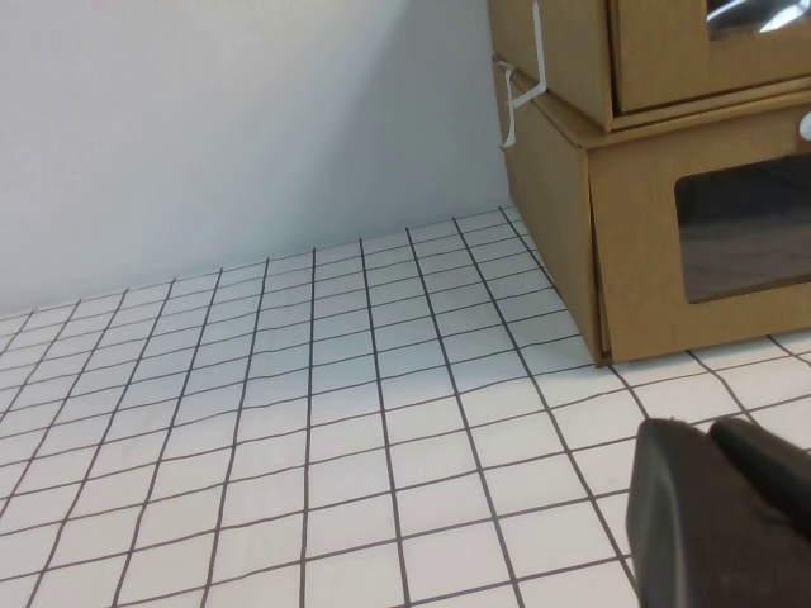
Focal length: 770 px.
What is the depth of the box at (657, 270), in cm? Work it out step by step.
True size ~ 13.9 cm
Endpoints: (657, 124), (657, 355)
Apparent size = 355 - 124 = 231 px
Depth = focal length * true size / apparent size = 770 * 13.9 / 231 = 46.3 cm
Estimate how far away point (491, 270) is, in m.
0.65
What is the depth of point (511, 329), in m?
0.55
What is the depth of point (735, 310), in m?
0.46
